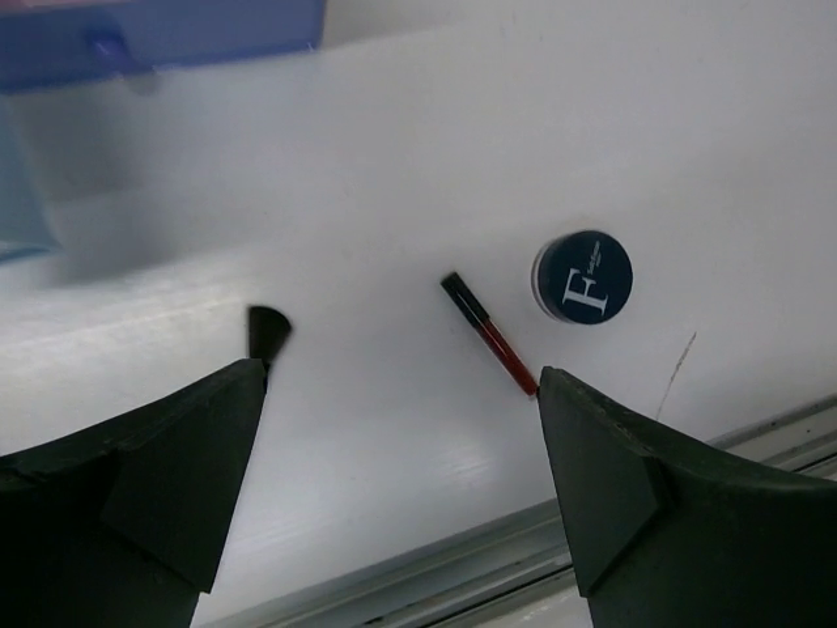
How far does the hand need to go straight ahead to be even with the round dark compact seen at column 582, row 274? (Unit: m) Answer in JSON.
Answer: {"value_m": 0.156}
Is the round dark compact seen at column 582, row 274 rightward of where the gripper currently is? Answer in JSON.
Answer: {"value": true}
